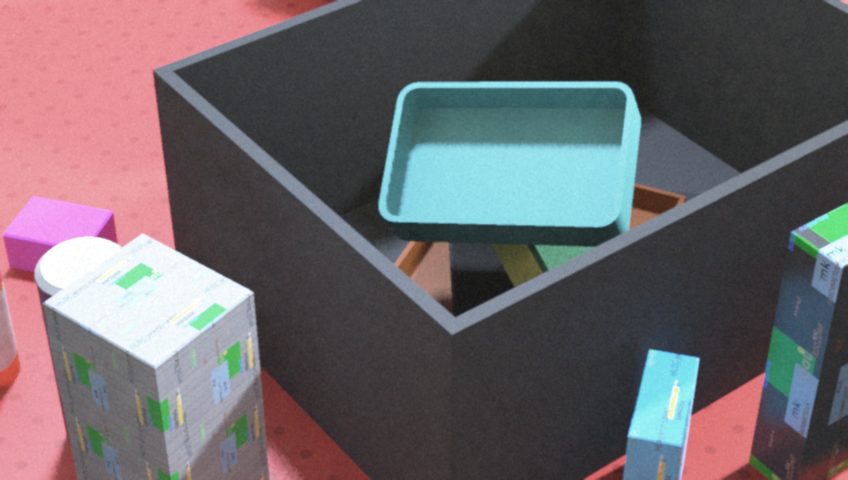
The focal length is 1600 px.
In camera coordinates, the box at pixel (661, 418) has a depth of 86 cm.
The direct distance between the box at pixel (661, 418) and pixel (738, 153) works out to 36 cm.
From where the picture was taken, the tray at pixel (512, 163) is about 98 cm away.
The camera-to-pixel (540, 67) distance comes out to 118 cm.
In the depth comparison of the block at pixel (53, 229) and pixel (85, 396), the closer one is pixel (85, 396).
